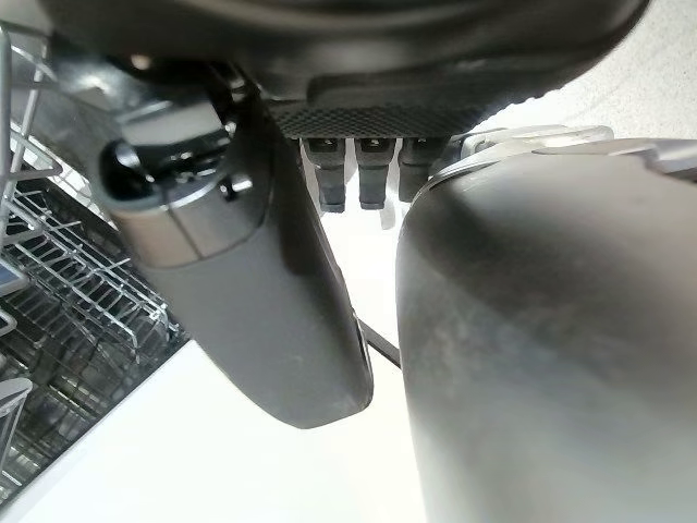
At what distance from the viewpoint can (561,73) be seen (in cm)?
4.9

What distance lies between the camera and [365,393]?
0.096 m

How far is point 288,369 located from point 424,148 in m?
0.085

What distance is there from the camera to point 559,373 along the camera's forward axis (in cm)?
4.9

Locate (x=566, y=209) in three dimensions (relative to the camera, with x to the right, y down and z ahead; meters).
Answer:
(0.049, -0.014, 0.073)

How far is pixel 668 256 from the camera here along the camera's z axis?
0.053 metres

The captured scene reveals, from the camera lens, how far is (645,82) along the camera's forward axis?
59.8cm

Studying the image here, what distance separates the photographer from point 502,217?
8.1 centimetres

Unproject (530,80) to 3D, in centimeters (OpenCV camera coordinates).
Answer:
(2.8, -2.9, 5.0)

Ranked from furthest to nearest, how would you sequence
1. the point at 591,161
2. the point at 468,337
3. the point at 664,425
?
the point at 591,161 → the point at 468,337 → the point at 664,425

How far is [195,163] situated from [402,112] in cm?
4.2

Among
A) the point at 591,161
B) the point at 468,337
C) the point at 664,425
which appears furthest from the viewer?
the point at 591,161

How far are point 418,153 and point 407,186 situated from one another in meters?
0.025

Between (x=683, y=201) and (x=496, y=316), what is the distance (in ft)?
0.134

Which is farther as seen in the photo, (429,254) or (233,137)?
(429,254)

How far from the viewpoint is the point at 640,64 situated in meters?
0.590

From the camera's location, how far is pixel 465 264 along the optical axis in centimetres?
7.4

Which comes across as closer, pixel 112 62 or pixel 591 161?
pixel 112 62

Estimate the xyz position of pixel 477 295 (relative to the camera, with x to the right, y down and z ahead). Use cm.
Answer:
(2.6, 0.5, 6.6)

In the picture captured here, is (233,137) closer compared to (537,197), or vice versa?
(233,137)

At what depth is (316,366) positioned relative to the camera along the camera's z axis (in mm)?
76
